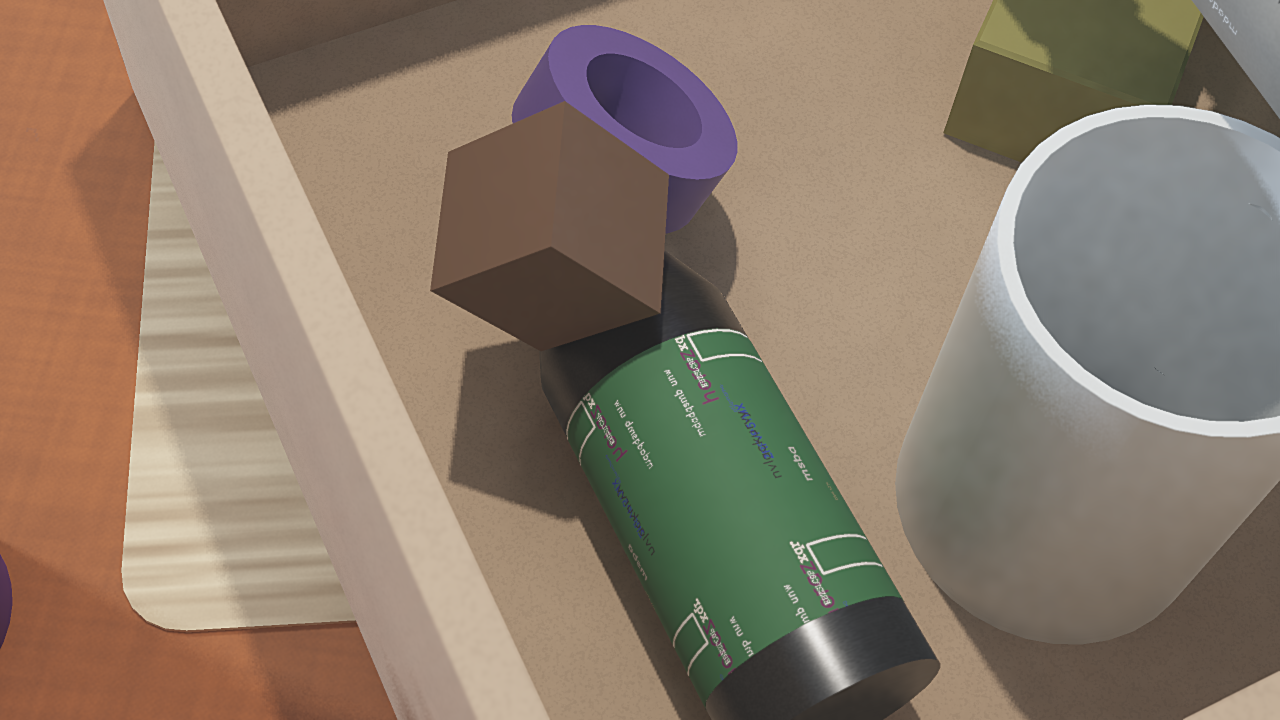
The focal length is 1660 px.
Are the camera and the bottle at [733, 517] separated by more than 7 inches? Yes or no? yes
distance camera the cube at [552, 229] 13.1 inches
The cube at [552, 229] is how far from the bottle at [733, 517]? 2.8 inches
Who's closer to the camera, the spot at pixel [541, 257] or the spot at pixel [251, 569]? the spot at pixel [541, 257]
Determine whether the spot at pixel [284, 283] is located at a distance greater than 4.3 inches from the camera. Yes or no? yes
The spot at pixel [651, 386] from the spot at pixel [797, 252], distance? 3.6 inches
From the camera's point of view, is the spot at pixel [797, 252] or the spot at pixel [651, 386] farther away? the spot at pixel [797, 252]
